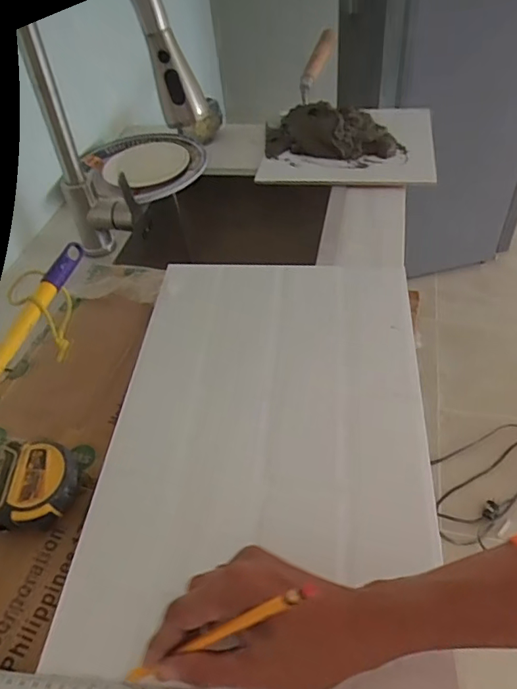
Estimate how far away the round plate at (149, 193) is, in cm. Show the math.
Endpoints: (92, 186), (205, 148)
True span ≈ 21.7 cm
Span in pixels = √((205 − 92)² + (186 − 148)²) = 119 px
Focal length ≈ 510 px
Distance = focal length × true span / span in pixels = 510 × 21.7 / 119 = 93.0 cm
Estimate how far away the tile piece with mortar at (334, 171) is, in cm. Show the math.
Endpoints: (261, 159), (435, 159)
True span ≈ 32.3 cm
Span in pixels = 435 − 261 = 174 px
Distance = focal length × true span / span in pixels = 510 × 32.3 / 174 = 94.7 cm
